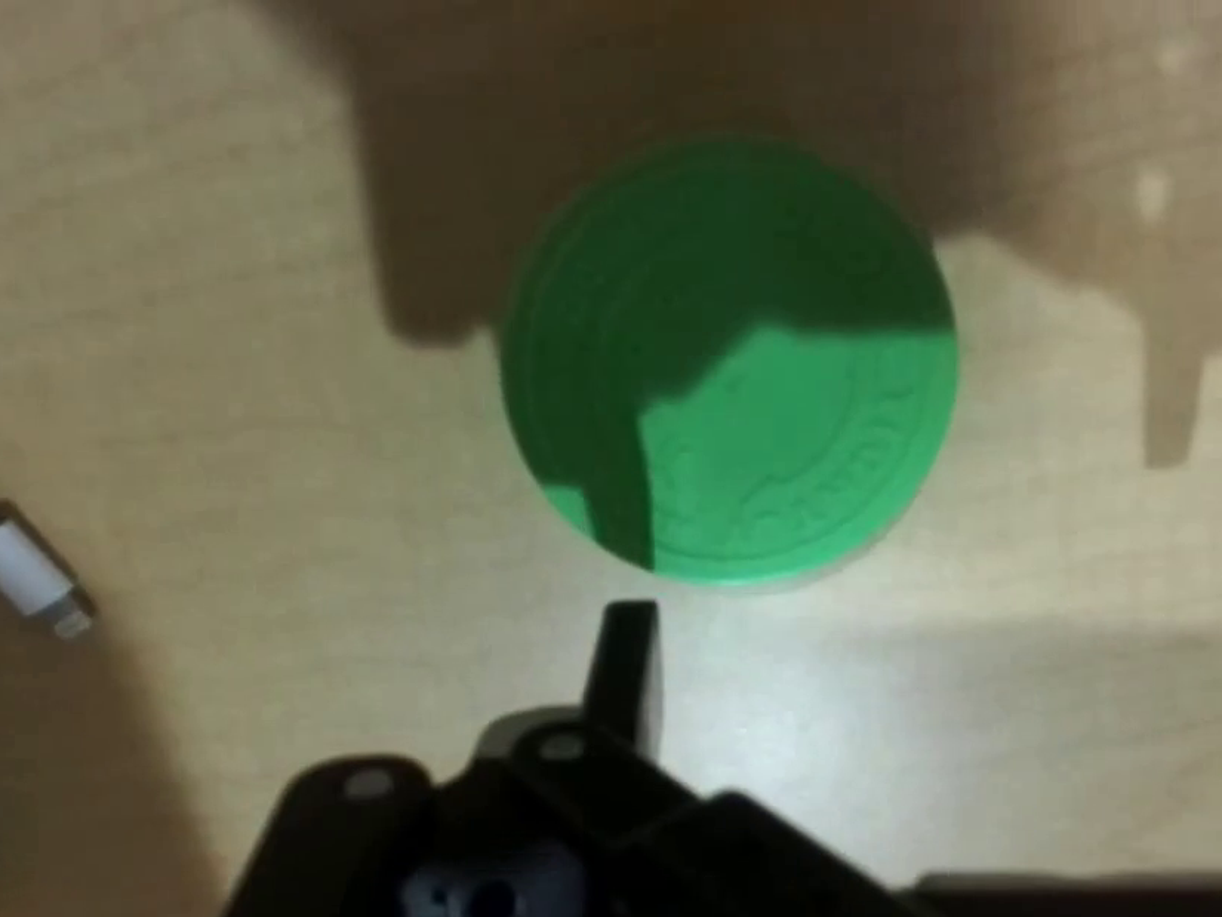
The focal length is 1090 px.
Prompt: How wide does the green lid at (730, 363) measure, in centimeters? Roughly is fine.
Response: 7

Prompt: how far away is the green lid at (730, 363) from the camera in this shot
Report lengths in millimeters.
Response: 166

